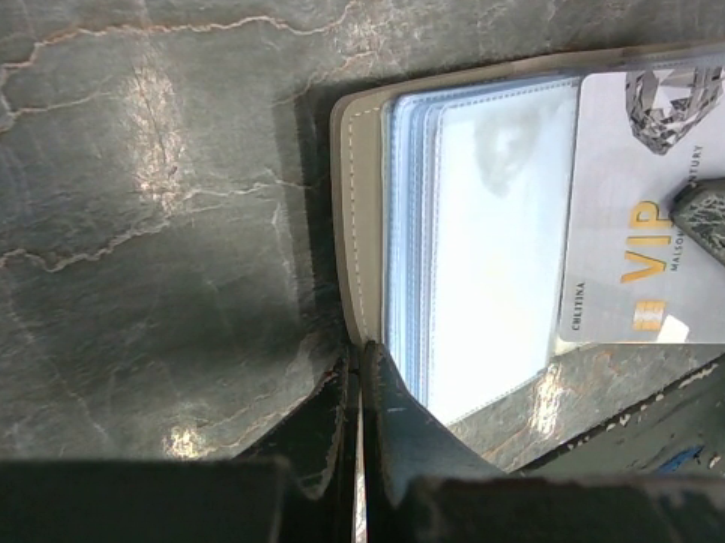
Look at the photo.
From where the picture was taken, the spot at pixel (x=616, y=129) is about 15.8 centimeters away.
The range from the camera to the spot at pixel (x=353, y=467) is 7.8 centimeters.
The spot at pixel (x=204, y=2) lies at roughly 10.6 centimeters from the camera.
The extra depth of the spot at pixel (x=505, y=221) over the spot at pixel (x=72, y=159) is 5.4 centimeters.
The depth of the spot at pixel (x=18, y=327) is 10.6 centimeters.
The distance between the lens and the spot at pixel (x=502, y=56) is 15.3 centimeters.
